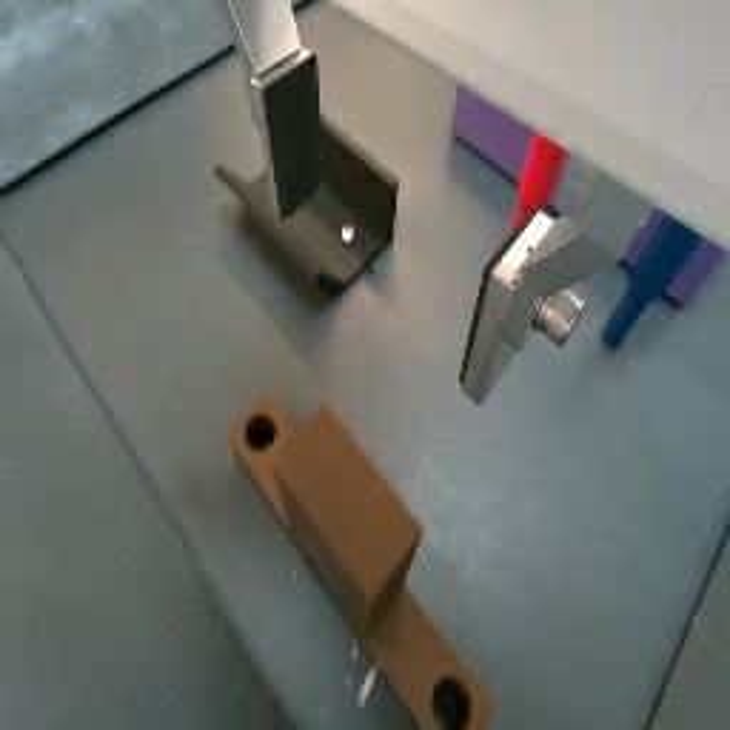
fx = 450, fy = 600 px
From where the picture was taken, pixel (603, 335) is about 13.1 inches away.
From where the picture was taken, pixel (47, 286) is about 13.7 inches away.
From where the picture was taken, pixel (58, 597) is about 8.0 inches away.
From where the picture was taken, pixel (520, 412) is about 12.2 inches away.
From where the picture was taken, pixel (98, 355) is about 12.7 inches away.
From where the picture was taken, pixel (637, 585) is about 10.4 inches away.
